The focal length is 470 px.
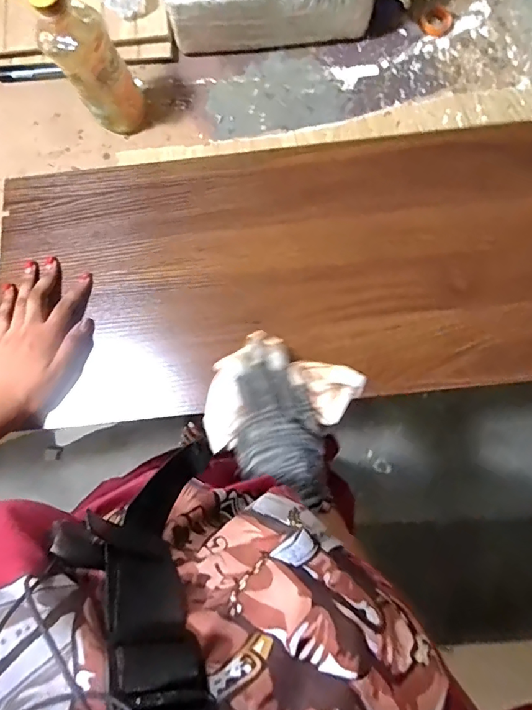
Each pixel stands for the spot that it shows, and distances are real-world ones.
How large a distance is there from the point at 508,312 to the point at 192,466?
406 mm

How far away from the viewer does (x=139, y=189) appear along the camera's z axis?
577 mm

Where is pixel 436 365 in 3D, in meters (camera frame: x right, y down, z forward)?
(0.189, 0.009, 0.528)

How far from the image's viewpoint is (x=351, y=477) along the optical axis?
1419mm

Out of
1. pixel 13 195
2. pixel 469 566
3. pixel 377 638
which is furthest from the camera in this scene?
pixel 469 566

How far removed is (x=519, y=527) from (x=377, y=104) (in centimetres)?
125.6

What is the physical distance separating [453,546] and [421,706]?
4.275 feet

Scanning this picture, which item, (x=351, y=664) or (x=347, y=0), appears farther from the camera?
(x=347, y=0)

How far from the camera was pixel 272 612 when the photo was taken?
0.22 metres

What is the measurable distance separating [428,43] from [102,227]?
1.684 ft

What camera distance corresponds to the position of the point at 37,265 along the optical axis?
0.56 meters

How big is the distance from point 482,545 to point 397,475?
11.10 inches

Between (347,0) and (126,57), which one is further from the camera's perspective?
(126,57)

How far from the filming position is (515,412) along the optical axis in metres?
1.38

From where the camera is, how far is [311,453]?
1.610ft

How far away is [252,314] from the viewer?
54.7 cm

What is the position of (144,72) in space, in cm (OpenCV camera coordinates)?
(-17.1, -39.7, 61.6)

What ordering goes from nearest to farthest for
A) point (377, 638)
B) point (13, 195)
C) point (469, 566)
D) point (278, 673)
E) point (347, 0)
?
point (278, 673)
point (377, 638)
point (347, 0)
point (13, 195)
point (469, 566)

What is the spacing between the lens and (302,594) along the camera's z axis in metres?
0.23

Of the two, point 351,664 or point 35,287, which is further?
point 35,287

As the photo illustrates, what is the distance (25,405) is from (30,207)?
258mm

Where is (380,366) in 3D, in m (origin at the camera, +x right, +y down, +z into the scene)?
(0.127, 0.011, 0.530)

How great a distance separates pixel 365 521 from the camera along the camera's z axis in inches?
55.69
